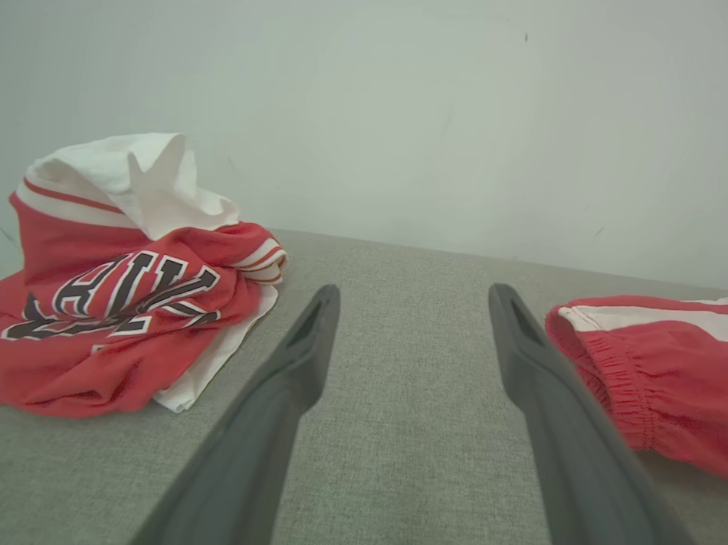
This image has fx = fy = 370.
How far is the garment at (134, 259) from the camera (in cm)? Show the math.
Real size ≈ 16.6 cm
Opposite edges: (26, 409), (195, 175)
Size in pixels = √((195 - 26)² + (409 - 175)²) = 289 px
Depth = focal length × real size / size in pixels = 370 × 16.6 / 289 = 21.3 cm
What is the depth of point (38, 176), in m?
0.18
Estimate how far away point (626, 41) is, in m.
0.46
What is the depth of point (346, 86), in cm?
50.8
